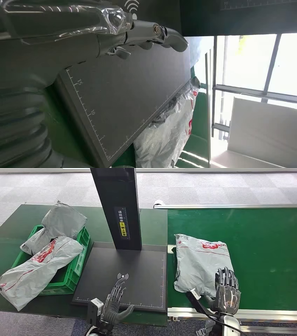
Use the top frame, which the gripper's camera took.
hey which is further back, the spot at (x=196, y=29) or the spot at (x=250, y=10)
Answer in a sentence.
The more distant is the spot at (x=196, y=29).
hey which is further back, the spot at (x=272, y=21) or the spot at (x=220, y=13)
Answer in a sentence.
The more distant is the spot at (x=220, y=13).
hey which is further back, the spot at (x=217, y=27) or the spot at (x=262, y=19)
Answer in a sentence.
The more distant is the spot at (x=217, y=27).
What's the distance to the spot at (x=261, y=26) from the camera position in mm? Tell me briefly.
Roughly 251 millimeters.
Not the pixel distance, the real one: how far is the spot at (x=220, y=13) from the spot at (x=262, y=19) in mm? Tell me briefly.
68 millimeters or so.
